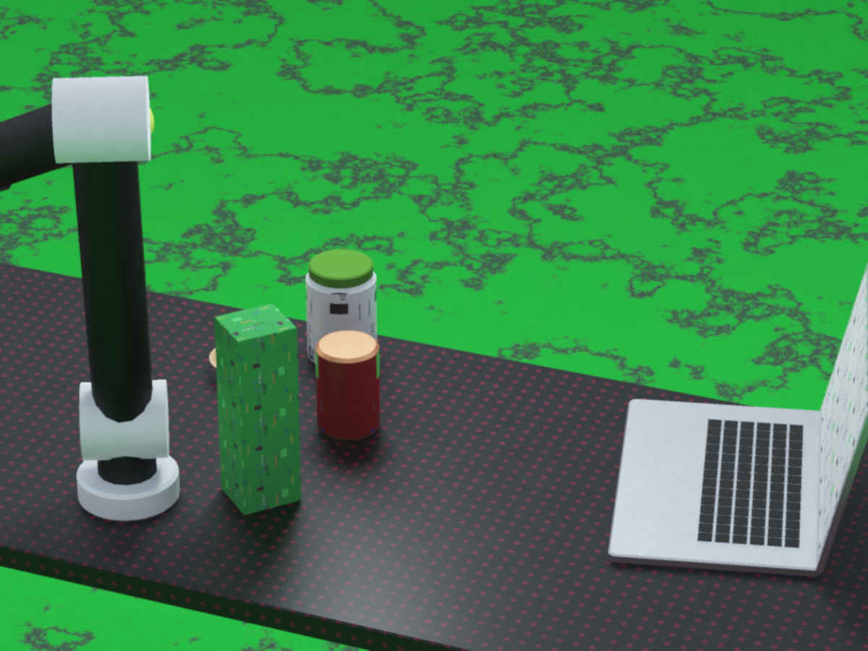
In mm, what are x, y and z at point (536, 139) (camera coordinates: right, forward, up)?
(202, 5733, 367)

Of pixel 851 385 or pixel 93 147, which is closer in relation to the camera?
pixel 93 147

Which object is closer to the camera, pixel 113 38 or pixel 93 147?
pixel 93 147

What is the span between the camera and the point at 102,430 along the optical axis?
3186mm

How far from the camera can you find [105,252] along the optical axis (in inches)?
119.01

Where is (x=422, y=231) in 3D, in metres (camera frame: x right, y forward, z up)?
(-0.021, 5.383, 0.175)

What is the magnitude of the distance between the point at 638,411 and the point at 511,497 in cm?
23.0

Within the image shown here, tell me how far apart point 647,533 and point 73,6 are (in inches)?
135.17

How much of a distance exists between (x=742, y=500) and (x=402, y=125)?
264.8 centimetres

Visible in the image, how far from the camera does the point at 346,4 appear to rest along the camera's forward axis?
20.815ft

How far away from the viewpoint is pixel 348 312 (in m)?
3.483

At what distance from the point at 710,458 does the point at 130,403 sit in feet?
2.199

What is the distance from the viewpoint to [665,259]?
17.337ft

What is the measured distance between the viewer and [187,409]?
3.446 metres

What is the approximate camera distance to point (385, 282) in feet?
17.074

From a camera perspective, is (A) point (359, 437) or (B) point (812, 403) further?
(B) point (812, 403)

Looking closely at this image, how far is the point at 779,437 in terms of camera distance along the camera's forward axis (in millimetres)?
3365
